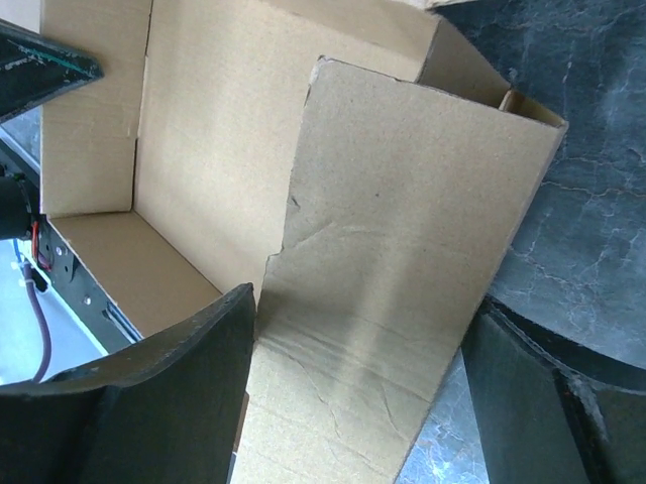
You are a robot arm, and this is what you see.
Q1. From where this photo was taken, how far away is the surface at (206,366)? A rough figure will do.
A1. 10 cm.

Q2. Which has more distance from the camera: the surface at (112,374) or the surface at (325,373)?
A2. The surface at (325,373).

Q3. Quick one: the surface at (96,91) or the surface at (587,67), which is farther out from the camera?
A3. The surface at (96,91).

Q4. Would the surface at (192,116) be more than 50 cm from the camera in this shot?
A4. No.

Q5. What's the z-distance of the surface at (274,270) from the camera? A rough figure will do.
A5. 13 cm.

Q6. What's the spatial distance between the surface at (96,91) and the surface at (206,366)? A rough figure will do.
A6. 27 cm.

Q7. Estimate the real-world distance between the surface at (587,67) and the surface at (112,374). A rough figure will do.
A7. 17 cm.

